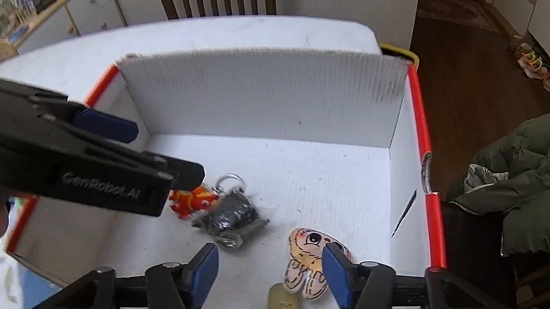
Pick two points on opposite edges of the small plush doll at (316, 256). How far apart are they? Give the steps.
Real span ≈ 4.3 cm
Opposite edges: (303, 286), (326, 234)
Span in pixels = √((326 - 303)² + (286 - 234)²) = 57 px
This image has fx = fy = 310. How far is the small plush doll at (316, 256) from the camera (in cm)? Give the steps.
Depth = focal length × real span / span in pixels = 310 × 4.3 / 57 = 23.4 cm
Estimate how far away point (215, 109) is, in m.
0.303
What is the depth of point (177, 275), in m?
0.090
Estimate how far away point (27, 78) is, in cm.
53.0
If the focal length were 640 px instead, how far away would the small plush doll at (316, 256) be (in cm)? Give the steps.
Depth = focal length × real span / span in pixels = 640 × 4.3 / 57 = 48.3 cm
